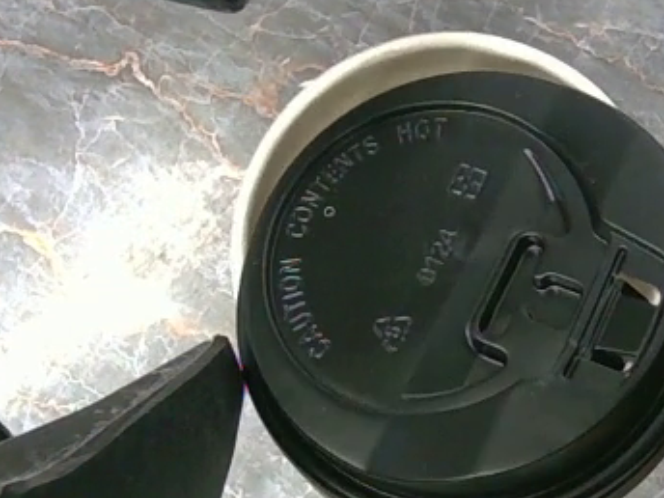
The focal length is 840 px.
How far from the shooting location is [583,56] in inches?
10.84

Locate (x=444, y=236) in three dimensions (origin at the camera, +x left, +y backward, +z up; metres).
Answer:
(-0.020, -0.144, 0.002)

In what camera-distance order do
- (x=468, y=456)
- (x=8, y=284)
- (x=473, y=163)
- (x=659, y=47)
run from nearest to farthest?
1. (x=468, y=456)
2. (x=473, y=163)
3. (x=659, y=47)
4. (x=8, y=284)

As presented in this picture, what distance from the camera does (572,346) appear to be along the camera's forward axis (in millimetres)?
129

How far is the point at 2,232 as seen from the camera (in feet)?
0.969

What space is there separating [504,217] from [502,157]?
12mm

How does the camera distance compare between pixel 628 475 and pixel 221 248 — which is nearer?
pixel 628 475

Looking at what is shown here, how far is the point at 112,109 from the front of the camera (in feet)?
0.962

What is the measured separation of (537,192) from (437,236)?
0.75 inches

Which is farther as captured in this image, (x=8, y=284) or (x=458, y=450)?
(x=8, y=284)

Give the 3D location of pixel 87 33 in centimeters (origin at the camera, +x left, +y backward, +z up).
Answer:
(7.9, -29.5, 7.1)

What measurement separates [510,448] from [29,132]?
0.729 ft

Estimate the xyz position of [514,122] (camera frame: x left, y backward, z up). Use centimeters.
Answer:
(-3.3, -15.0, 2.3)

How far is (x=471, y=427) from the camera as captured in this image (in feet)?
0.422

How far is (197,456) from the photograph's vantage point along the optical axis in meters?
0.131

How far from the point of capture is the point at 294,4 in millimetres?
288

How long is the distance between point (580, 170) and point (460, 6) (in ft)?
0.510

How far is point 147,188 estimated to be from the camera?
11.44 inches

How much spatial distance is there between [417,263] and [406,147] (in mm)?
24

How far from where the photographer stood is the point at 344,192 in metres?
0.154

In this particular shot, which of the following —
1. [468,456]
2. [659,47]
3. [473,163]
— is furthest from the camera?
[659,47]

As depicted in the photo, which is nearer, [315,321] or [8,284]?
[315,321]

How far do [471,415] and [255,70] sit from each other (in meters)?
0.186
